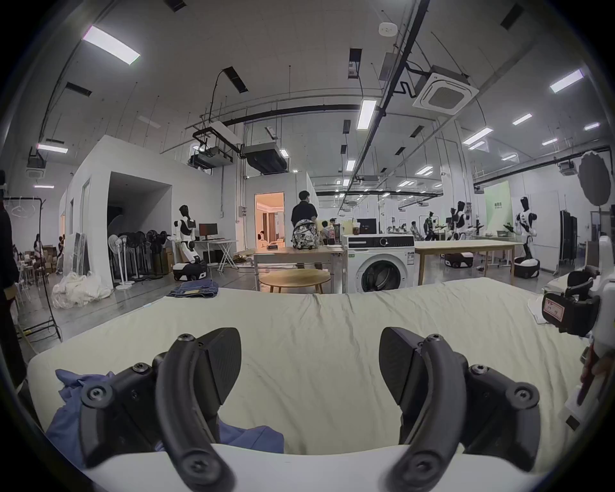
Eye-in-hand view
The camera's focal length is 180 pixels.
checking depth order, the spot at (363, 329) or the spot at (437, 150) nearer the camera? -> spot at (363, 329)
Estimate the distance from the camera to the spot at (190, 226). In metres, please. -> 3.2
I need to know: is the spot at (205, 250) nearer the camera than the spot at (360, 93) is? Return a boolean. -> False
Is the spot at (213, 260) in front of the spot at (369, 113), as seen from the camera? Return a boolean. -> False
how far is the spot at (205, 250) from the spot at (190, 226) in real life
In metres, please. -> 2.0
